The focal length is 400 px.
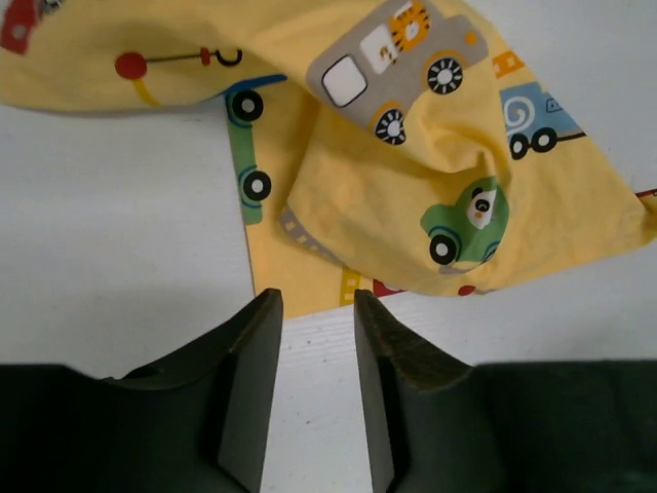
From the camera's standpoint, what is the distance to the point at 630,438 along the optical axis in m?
0.030

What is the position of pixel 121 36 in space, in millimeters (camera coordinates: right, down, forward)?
(-97, -100, 184)

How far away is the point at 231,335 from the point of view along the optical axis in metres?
0.097

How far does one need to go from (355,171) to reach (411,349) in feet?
0.526

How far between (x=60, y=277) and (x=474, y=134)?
0.781 feet

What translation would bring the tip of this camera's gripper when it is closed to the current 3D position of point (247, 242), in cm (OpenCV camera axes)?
(-4.5, -2.2, 9.6)

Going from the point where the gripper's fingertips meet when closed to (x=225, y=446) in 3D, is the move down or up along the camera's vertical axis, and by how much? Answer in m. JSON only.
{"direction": "down", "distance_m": 0.021}

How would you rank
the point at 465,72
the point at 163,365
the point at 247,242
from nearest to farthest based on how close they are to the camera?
the point at 163,365
the point at 465,72
the point at 247,242

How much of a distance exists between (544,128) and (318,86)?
0.193 metres

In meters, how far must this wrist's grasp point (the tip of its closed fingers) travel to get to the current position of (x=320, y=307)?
0.122

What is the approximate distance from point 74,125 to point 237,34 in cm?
10.5

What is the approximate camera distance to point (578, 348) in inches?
14.07

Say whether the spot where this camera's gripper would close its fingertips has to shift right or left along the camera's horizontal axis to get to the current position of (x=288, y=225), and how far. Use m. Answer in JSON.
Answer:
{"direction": "left", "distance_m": 0.020}

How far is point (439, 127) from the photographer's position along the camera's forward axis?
0.211 meters

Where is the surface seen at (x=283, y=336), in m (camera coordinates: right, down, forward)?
(-0.032, 0.056, 0.267)

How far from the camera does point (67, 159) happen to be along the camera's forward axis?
0.207 metres

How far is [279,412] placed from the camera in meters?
0.279

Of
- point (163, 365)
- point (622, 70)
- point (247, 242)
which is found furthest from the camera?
point (622, 70)

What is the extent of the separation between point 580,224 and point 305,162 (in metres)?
0.235

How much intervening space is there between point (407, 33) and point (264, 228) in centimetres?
13.1

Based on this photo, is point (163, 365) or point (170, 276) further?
point (170, 276)

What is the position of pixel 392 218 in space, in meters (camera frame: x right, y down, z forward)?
(0.036, -0.020, 0.237)

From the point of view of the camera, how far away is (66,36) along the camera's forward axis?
0.189 meters

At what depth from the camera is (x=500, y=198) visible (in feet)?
0.745

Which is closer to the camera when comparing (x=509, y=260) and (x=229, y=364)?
(x=229, y=364)

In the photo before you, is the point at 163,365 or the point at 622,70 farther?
the point at 622,70

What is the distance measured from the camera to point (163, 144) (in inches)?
8.62
